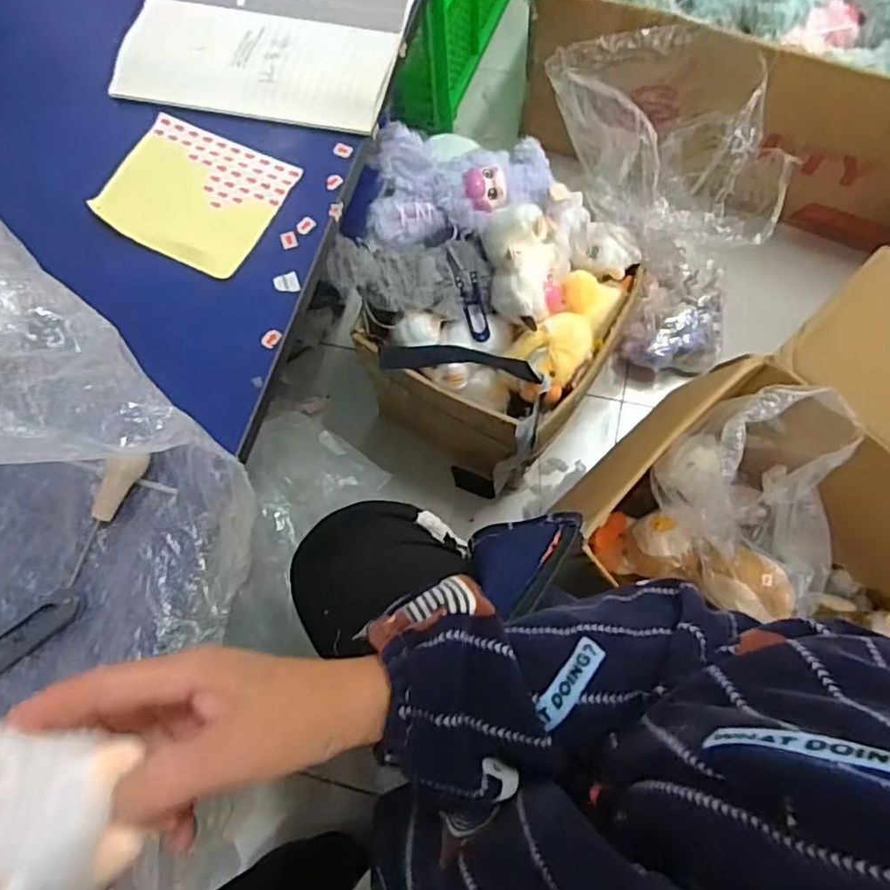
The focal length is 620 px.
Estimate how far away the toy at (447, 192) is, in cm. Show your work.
Endpoints: (378, 184), (553, 184)
Physical size ≈ 20.1 cm
Size in the image = 553 - 378 = 175 px
Depth = focal length · physical size / size in the image = 620 · 20.1 / 175 = 71.2 cm
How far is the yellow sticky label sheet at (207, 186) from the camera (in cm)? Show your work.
Endpoints: (121, 162), (268, 229)
Physical size ≈ 11.2 cm
Size in the image = √((268 - 121)² + (229 - 162)²) = 162 px
Depth = focal length · physical size / size in the image = 620 · 11.2 / 162 = 42.9 cm
